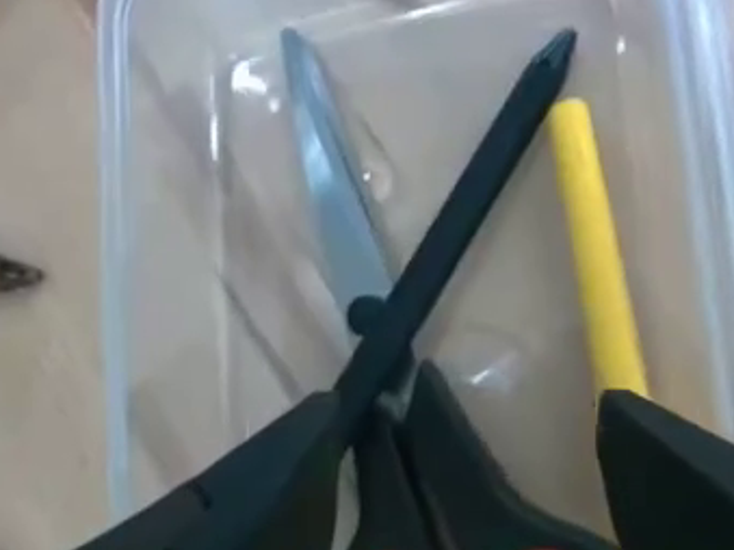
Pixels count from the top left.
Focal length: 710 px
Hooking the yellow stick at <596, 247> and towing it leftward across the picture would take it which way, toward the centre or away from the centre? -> toward the centre
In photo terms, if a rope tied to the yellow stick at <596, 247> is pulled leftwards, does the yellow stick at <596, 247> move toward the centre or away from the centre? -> toward the centre
